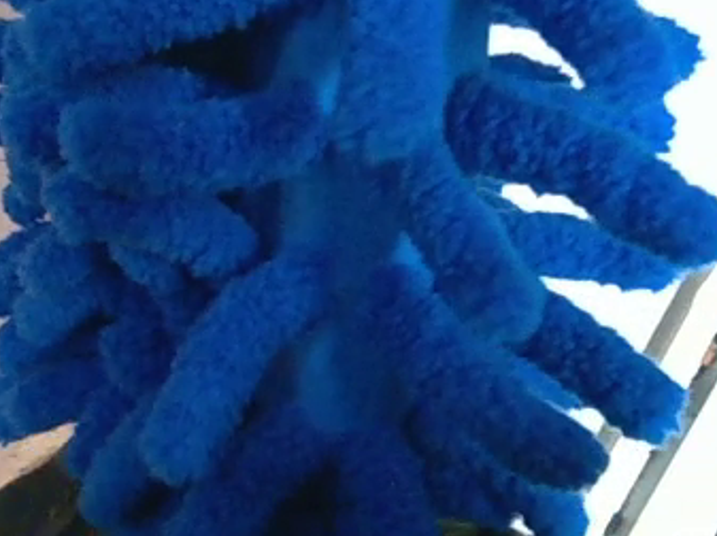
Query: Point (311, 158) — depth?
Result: about 8.6 centimeters
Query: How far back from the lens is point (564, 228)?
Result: about 11.9 centimeters
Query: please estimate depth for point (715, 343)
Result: about 24.7 centimeters
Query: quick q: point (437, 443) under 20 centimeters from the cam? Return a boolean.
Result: true
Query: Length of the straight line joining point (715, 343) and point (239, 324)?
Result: about 19.6 centimeters
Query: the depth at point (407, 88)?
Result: about 8.6 centimeters
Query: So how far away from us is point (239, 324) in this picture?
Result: about 8.5 centimeters
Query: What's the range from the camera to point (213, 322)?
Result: about 8.5 centimeters
